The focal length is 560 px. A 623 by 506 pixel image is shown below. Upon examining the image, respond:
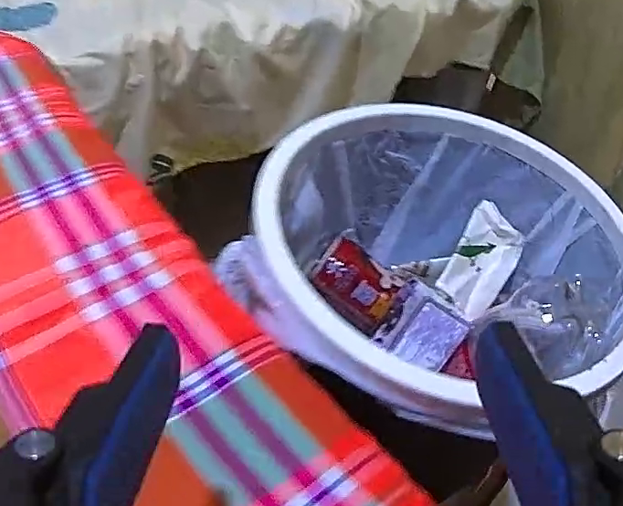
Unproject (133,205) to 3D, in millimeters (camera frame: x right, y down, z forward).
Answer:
(-92, -23, 280)

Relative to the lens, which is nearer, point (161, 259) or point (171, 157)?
point (161, 259)

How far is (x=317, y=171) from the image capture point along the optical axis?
36.5cm

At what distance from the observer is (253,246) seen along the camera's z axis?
0.919 ft

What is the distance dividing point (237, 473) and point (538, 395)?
0.134 metres

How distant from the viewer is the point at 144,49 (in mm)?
564

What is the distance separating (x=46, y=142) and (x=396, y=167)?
0.804ft

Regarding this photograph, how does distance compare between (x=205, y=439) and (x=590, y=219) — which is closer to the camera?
(x=205, y=439)

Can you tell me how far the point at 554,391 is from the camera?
0.092 m

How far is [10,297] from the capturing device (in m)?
0.224

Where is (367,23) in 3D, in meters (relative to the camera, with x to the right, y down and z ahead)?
(0.079, -0.322, 0.744)

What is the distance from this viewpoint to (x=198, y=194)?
760mm

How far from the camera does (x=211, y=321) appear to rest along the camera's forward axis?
0.778ft

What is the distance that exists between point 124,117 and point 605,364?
52.8cm

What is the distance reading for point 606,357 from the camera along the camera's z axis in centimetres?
25.0

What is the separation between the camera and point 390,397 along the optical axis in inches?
9.25

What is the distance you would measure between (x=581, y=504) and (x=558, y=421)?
1.9 cm

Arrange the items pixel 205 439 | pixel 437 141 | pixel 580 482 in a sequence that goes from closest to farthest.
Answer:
pixel 580 482 → pixel 205 439 → pixel 437 141

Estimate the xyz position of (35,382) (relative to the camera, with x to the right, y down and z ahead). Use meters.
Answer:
(-0.109, 0.054, 0.200)

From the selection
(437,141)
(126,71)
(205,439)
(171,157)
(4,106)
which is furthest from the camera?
(171,157)

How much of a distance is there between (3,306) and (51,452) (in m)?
0.172

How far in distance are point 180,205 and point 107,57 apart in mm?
267

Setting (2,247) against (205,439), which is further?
(2,247)
